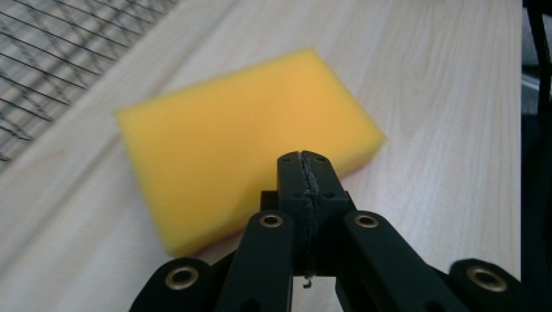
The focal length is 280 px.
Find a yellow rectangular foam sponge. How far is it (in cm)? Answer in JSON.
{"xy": [207, 134], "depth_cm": 13.0}
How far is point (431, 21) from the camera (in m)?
0.23
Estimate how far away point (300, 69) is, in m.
0.15
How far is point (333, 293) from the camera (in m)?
0.12
